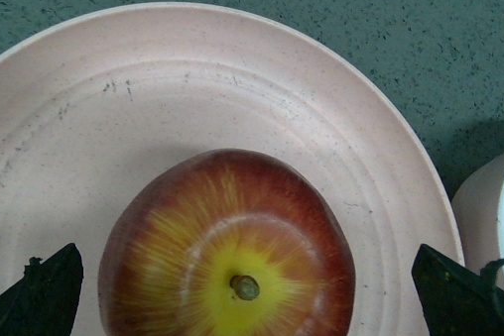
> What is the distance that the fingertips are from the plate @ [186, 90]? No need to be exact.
4 in
